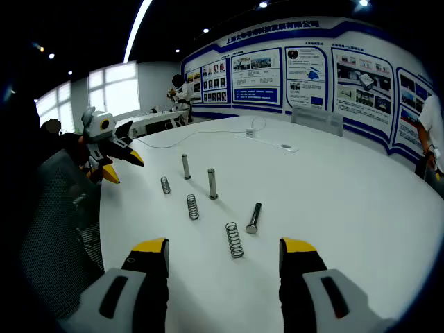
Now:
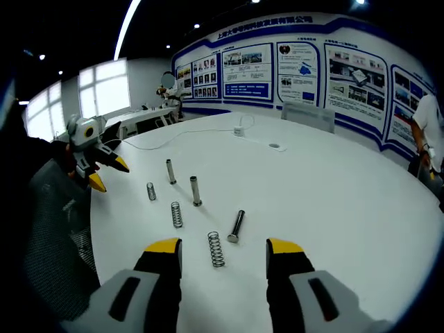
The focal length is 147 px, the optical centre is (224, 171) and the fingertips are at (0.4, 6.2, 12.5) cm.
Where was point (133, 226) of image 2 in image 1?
[146, 218]
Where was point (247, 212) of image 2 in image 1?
[263, 205]
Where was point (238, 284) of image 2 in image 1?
[257, 276]
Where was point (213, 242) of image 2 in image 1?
[231, 233]
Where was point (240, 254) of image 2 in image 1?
[257, 246]
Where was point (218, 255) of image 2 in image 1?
[237, 246]
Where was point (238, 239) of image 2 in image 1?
[256, 230]
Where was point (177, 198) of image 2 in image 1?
[192, 192]
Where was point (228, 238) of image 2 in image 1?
[246, 229]
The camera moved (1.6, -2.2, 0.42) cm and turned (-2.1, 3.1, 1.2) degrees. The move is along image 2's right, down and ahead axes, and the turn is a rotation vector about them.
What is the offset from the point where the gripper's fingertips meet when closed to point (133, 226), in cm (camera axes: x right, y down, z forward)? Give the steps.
Same point in image 1: (146, 218)
Lens distortion: too large to triangulate
Depth ≈ 21.1 cm
Right of the camera ≈ -16.1 cm
Down from the camera ≈ 9.8 cm
Offset = (right, down, depth) − fingertips = (-16.1, 9.8, 21.1) − (0.4, 6.2, 12.5) = (-16.5, 3.6, 8.6) cm
If I closed now, would that point be between the fingertips? no
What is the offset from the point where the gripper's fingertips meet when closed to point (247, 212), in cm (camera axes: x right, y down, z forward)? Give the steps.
Same point in image 1: (263, 205)
Lens distortion: small
Without the rotation = (263, 205) rotated by (2.1, -3.1, -1.2) degrees = (255, 198)
Parallax in y = 198 − 212 = -14 px
Pixels from centre = 198 − 171 = 27 px
Depth = (focal length × move down − pixels from centre × move ahead) / parallax = (147 × (-2.2) − 27 × 0.42) / (-14) = (-323.4 − 11.34) / (-14) = -334.74 / (-14) = 23.9 cm
Right of the camera ≈ 3.8 cm
Down from the camera ≈ 7.0 cm
Offset = (right, down, depth) − fingertips = (3.8, 7.0, 23.9) − (0.4, 6.2, 12.5) = (3.4, 0.8, 11.4) cm
If I closed now, would that point be between the fingertips? no
